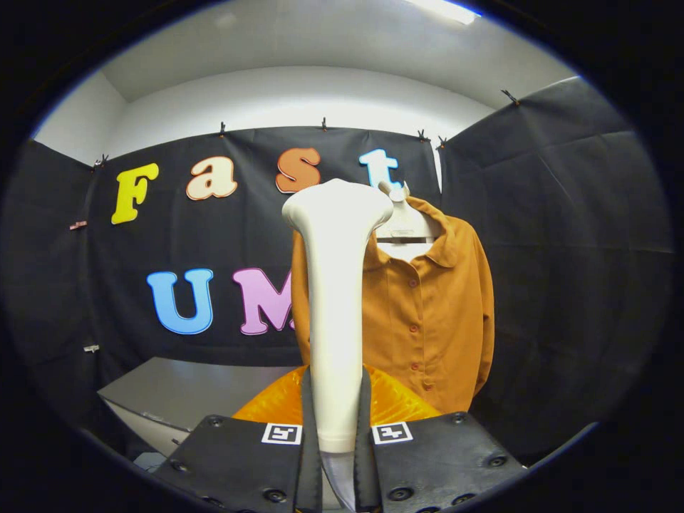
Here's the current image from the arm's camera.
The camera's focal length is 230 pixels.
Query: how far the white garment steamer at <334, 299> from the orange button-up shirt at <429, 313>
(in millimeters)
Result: 351 millimeters
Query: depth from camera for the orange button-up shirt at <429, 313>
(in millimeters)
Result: 413 millimeters
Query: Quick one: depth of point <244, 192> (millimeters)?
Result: 893 millimeters
